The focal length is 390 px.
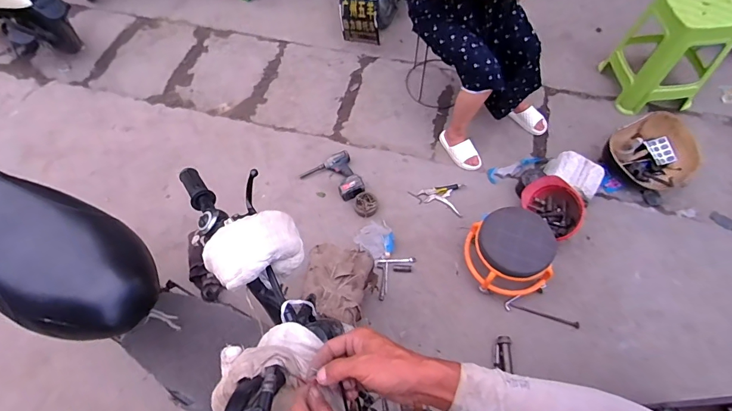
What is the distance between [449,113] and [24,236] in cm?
172.6

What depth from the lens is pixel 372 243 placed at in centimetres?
167.0

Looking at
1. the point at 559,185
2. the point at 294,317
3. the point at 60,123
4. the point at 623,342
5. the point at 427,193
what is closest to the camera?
the point at 294,317

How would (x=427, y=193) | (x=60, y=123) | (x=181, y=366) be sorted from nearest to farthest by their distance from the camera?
(x=181, y=366) < (x=427, y=193) < (x=60, y=123)

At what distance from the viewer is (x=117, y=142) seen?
6.613 feet

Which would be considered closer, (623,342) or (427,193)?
(623,342)

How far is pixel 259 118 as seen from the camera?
207.8 cm

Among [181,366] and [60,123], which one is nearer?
[181,366]

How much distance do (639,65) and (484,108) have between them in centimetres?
75.4

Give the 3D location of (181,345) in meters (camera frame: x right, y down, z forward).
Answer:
(-0.520, 0.396, 1.108)

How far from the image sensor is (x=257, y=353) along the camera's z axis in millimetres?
500

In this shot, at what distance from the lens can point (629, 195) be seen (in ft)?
5.503

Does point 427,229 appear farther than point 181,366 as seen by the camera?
Yes

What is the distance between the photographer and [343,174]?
6.011ft

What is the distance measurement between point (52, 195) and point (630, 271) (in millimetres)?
1915

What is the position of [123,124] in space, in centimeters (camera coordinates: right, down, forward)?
(-128.5, -42.8, 208.3)

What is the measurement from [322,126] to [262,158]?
36.3 cm

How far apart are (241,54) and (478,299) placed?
1.860 m

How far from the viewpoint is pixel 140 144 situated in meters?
2.007

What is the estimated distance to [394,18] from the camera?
222.5 centimetres

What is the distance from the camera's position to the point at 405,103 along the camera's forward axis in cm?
208.6

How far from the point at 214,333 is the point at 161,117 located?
1.454m

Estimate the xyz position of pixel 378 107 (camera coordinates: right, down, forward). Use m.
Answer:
(0.068, -0.523, 2.097)
